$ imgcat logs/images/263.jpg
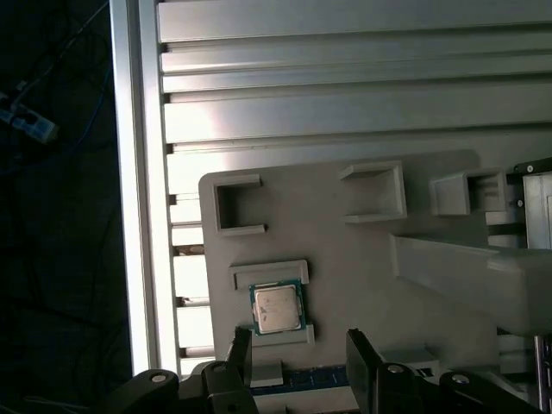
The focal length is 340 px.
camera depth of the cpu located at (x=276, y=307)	24.5cm
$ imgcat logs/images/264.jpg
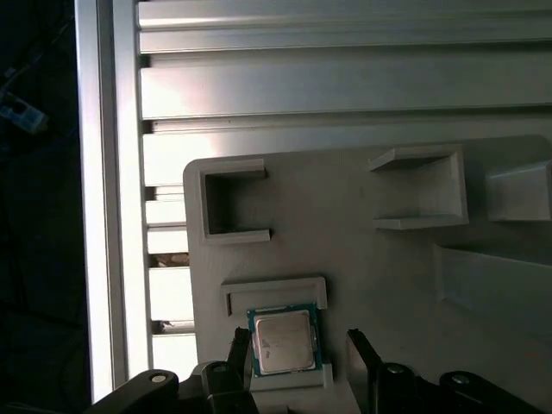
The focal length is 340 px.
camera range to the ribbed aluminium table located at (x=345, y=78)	20.5cm
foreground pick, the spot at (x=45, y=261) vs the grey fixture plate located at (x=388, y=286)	the grey fixture plate located at (x=388, y=286)
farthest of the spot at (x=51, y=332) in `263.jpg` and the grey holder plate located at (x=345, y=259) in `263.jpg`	the spot at (x=51, y=332) in `263.jpg`
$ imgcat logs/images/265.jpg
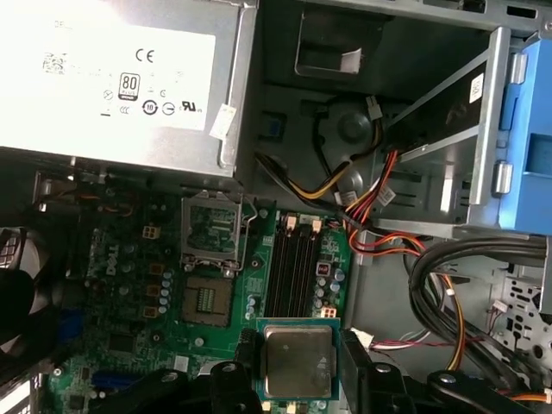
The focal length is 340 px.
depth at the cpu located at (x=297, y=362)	15.1cm
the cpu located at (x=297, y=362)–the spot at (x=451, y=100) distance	16.1cm
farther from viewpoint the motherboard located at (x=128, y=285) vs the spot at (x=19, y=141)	the motherboard located at (x=128, y=285)
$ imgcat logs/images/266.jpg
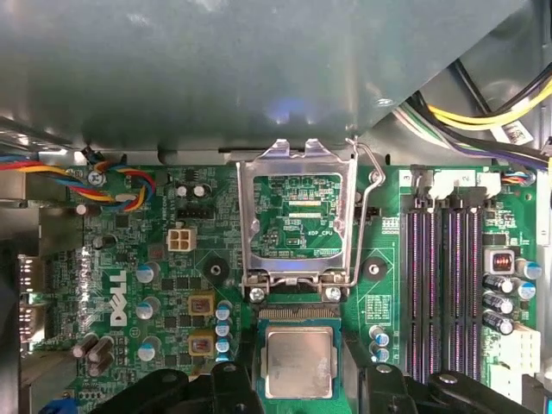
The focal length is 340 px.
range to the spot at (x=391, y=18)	5.2cm
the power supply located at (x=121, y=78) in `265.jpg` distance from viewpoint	15.0cm
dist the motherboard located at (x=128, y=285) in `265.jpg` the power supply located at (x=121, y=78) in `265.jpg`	19.3cm
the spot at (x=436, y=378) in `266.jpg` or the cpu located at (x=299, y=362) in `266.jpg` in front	the spot at (x=436, y=378) in `266.jpg`
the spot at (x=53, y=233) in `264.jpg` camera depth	101.5cm
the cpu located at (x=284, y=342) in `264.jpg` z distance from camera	18.3cm
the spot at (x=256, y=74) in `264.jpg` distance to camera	20.4cm
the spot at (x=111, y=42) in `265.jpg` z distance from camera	14.9cm
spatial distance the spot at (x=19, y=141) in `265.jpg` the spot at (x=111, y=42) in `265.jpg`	6.0cm
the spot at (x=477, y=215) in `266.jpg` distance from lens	15.8cm
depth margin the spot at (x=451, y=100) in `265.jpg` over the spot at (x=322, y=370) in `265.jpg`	3.8cm
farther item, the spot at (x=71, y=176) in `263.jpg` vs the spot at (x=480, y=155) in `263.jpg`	the spot at (x=71, y=176) in `263.jpg`
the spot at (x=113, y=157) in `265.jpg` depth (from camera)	15.0cm
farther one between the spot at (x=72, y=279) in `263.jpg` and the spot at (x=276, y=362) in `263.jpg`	the spot at (x=72, y=279) in `263.jpg`
